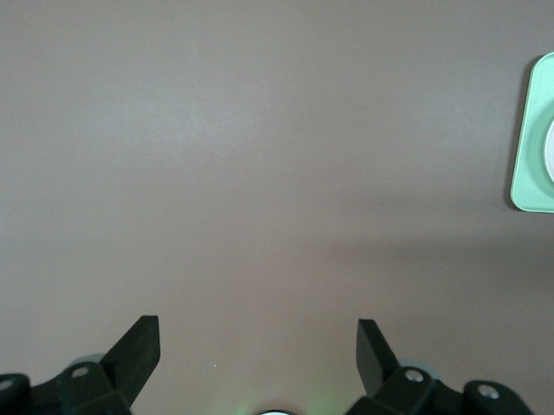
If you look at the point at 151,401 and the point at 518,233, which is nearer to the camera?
the point at 518,233

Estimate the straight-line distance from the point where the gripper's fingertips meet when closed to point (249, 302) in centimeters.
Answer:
49.3

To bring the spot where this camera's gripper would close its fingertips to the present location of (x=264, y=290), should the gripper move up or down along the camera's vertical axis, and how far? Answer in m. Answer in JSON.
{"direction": "down", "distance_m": 0.089}

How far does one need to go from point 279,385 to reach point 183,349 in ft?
0.669

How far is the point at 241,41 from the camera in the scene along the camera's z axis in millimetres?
570

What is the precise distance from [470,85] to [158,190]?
577 millimetres

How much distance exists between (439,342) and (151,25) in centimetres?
78.0

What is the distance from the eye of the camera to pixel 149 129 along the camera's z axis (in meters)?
0.599

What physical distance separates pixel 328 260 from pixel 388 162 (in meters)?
0.208

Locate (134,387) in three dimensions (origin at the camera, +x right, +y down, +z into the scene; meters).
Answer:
(-0.055, 0.067, 0.125)

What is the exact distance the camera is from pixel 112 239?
0.633 m

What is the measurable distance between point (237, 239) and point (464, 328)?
18.15 inches

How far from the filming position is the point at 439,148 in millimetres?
585

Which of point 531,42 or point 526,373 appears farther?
point 526,373

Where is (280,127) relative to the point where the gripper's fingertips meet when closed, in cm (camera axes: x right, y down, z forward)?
(1.1, -20.9, 42.6)

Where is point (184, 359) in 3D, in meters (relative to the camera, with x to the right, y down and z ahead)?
(-0.189, 0.296, 0.666)

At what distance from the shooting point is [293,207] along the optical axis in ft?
2.001

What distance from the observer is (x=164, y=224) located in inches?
24.62

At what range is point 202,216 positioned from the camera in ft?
2.034

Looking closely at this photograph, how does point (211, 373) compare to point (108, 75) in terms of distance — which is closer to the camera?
point (108, 75)

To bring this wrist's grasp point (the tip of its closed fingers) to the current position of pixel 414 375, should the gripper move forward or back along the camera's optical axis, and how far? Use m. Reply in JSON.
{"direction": "back", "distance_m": 0.060}

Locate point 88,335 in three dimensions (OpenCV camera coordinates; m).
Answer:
(-0.383, 0.250, 0.666)

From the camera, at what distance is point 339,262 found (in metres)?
0.622

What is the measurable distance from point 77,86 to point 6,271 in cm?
38.8

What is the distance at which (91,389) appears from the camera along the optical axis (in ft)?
0.312
